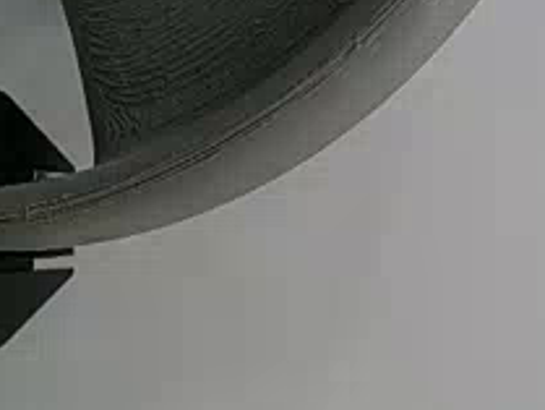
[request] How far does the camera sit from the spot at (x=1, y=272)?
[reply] 12.5 cm
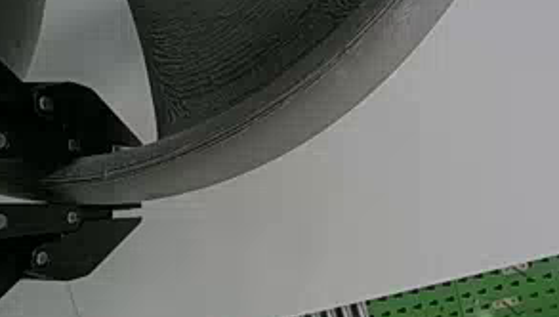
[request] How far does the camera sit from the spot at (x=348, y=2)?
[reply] 12.2 cm
